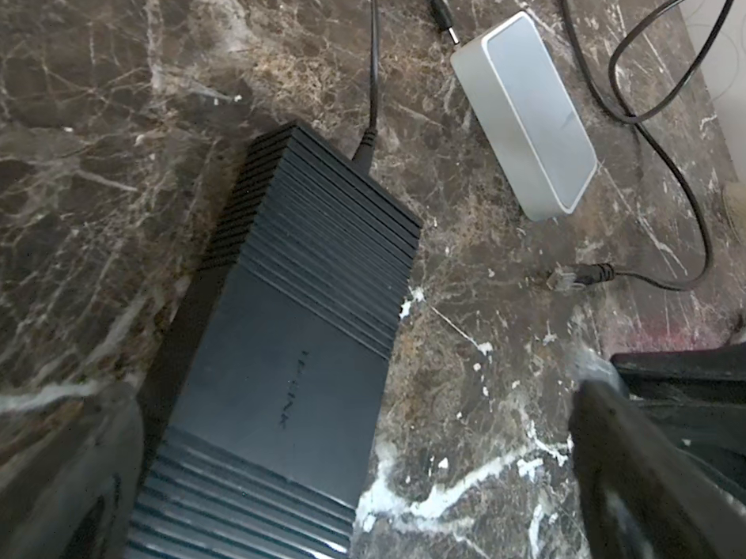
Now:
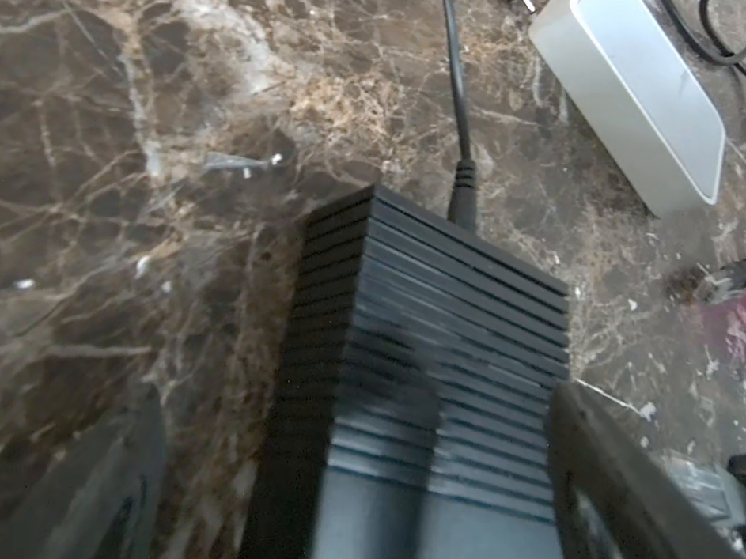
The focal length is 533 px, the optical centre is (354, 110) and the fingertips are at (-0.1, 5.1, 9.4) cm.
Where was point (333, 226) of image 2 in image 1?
[266, 144]
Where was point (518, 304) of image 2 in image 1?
[386, 223]
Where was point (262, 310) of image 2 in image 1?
[211, 189]
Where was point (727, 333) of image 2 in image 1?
[570, 319]
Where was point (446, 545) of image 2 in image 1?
[304, 337]
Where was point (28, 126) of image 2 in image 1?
[82, 37]
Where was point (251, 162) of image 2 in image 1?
[220, 95]
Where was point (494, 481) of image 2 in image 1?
[344, 317]
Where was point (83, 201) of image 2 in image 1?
[109, 90]
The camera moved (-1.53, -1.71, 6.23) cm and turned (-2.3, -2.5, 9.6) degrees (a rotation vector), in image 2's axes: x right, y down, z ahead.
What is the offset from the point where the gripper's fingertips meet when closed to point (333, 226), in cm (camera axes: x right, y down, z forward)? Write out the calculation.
In image 1: (266, 144)
Lens distortion: small
Corrected for the turn = (266, 144) rotated by (2.3, 2.5, -9.6) degrees = (295, 135)
Shift in y = 135 − 226 = -91 px
Pixels from centre = 135 − 110 = 25 px
Depth = (focal length × move down − pixels from centre × move ahead) / shift = (533 × (-1.71) − 25 × 6.23) / (-91) = (-911.43 − 155.75) / (-91) = -1067.18 / (-91) = 11.7 cm
Right of the camera ≈ -0.5 cm
Down from the camera ≈ 2.4 cm
From the fingertips = (right, down, depth) − fingertips = (-0.5, 2.4, 11.7) − (-0.1, 5.1, 9.4) = (-0.4, -2.7, 2.3) cm
Would closing now pinch that exact spot? no
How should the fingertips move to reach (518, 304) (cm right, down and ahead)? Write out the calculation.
In image 1: (386, 223)
Lens distortion: small
Corrected for the turn = (386, 223) rotated by (2.3, 2.5, -9.6) degrees = (426, 193)
Shift in y = 193 − 304 = -111 px
Pixels from centre = 193 − 110 = 83 px
Depth = (focal length × move down − pixels from centre × move ahead) / shift = (533 × (-1.71) − 83 × 6.23) / (-111) = (-911.43 − 517.09) / (-111) = -1428.52 / (-111) = 12.9 cm
Right of the camera ≈ 4.0 cm
Down from the camera ≈ 4.4 cm
From the fingertips = (right, down, depth) − fingertips = (4.0, 4.4, 12.9) − (-0.1, 5.1, 9.4) = (4.1, -0.7, 3.5) cm
Would closing now pinch that exact spot? no
